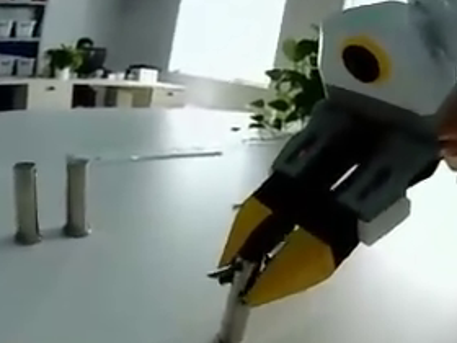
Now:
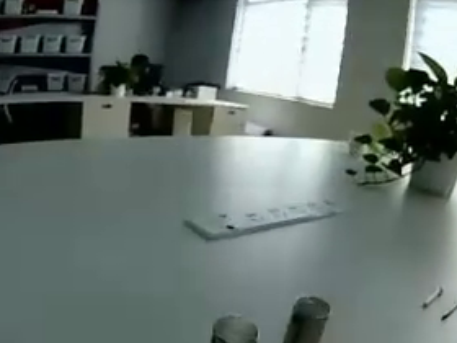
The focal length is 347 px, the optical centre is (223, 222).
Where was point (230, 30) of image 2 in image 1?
[176, 14]
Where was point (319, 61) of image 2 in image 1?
[257, 44]
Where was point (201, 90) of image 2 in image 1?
[142, 73]
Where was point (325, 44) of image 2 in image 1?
[264, 28]
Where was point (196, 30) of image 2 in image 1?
[143, 14]
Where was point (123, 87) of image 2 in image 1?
[67, 70]
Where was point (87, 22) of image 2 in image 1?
[37, 7]
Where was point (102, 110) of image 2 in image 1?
[45, 92]
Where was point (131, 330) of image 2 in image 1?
[0, 204]
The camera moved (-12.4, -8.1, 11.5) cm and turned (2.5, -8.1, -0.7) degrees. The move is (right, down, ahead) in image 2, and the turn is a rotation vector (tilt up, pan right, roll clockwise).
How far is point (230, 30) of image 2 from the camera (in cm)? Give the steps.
Same point in image 1: (176, 14)
Lens distortion: too large to triangulate
Depth ≈ 403.4 cm
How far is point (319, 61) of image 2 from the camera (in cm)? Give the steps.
Same point in image 1: (257, 44)
Lens distortion: too large to triangulate
Depth ≈ 307.5 cm
